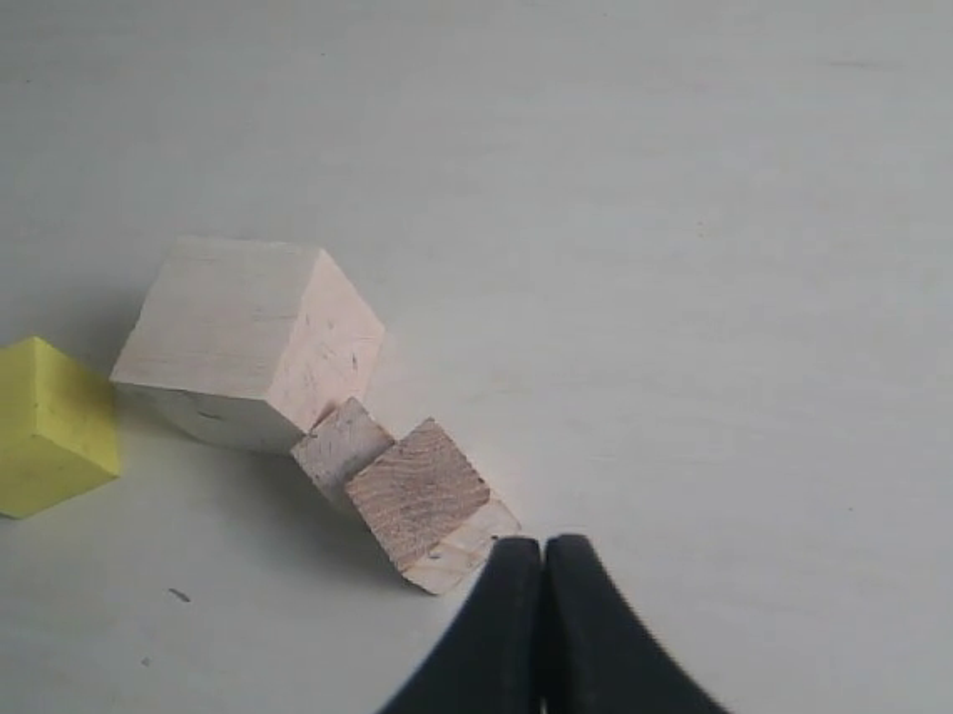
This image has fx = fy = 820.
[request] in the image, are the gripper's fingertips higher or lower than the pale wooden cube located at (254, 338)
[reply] In the image, the gripper's fingertips appear lower than the pale wooden cube located at (254, 338).
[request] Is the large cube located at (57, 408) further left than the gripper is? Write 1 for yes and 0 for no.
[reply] 1
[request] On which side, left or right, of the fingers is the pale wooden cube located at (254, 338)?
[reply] left
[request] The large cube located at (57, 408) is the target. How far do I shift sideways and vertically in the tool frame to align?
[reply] Go 232 mm left and 88 mm down.
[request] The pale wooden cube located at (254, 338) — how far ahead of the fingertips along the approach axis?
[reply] 243 mm in the pointing direction.
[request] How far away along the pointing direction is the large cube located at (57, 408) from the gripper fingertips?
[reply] Roughly 279 mm ahead of the tips.
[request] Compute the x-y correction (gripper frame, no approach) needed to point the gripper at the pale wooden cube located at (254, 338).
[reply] Shift 120 mm left and 40 mm down.
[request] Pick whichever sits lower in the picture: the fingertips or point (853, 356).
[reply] The fingertips are lower in the picture.
